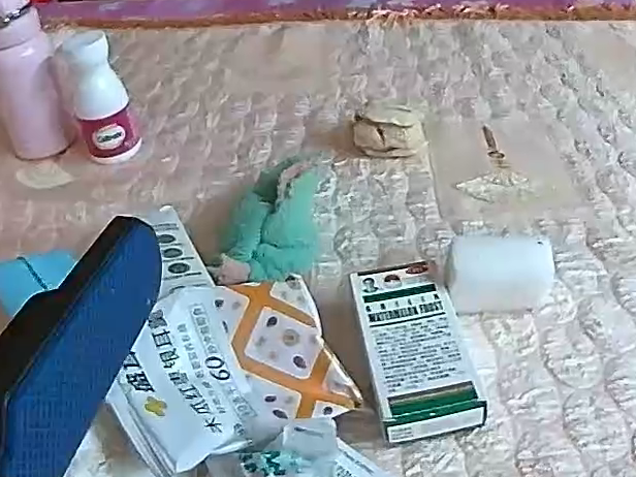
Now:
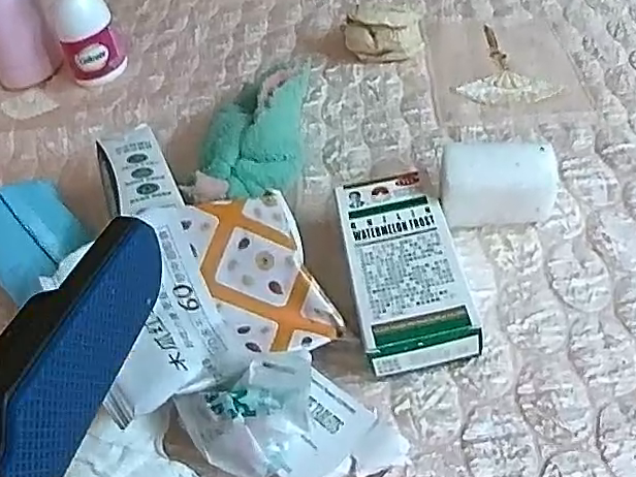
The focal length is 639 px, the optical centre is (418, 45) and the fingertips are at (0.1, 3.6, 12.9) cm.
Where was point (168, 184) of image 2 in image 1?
[197, 265]
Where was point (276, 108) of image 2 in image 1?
[294, 199]
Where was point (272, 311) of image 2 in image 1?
[296, 383]
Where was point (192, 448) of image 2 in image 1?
out of view
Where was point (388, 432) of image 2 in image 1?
out of view
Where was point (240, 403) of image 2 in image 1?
[272, 462]
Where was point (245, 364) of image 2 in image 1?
[276, 429]
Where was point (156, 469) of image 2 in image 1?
out of view
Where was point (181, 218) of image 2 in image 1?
[214, 297]
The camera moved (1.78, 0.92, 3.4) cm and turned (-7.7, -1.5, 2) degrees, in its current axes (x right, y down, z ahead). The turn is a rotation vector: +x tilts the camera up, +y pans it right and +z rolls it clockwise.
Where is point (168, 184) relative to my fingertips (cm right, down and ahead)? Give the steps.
Match in image 1: (197, 265)
Lens distortion: significant, but it mostly cancels in the depth
Without the rotation = (197, 265) rotated by (7.7, 1.5, -2) degrees = (229, 178)
Disparity in x = 229 − 168 = 61 px
Pixels from centre = 229 − 418 = -189 px
Depth = (focal length × move right − pixels from centre × move ahead) / disparity = (639 × 1.78 − (-189) × 3.4) / 61 = (1137.42 − (-642.6)) / 61 = 1780.02 / 61 = 29.2 cm
Right of the camera ≈ -12.3 cm
Down from the camera ≈ 6.8 cm
From the fingertips = (right, down, depth) − fingertips = (-12.3, 6.8, 29.2) − (0.1, 3.6, 12.9) = (-12.4, 3.2, 16.3) cm
Is that point where the fingertips would close? no
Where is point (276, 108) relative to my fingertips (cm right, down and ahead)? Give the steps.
Match in image 1: (294, 199)
Lens distortion: small
Without the rotation = (294, 199) rotated by (7.7, 1.5, -2) degrees = (318, 114)
Disparity in x = 318 − 276 = 42 px
Pixels from centre = 318 − 418 = -100 px
Depth = (focal length × move right − pixels from centre × move ahead) / disparity = (639 × 1.78 − (-100) × 3.4) / 42 = (1137.42 − (-340)) / 42 = 1477.42 / 42 = 35.2 cm
Right of the camera ≈ -8.0 cm
Down from the camera ≈ 3.6 cm
From the fingertips = (right, down, depth) − fingertips = (-8.0, 3.6, 35.2) − (0.1, 3.6, 12.9) = (-8.1, 0.0, 22.3) cm
Is that point where the fingertips would close? no
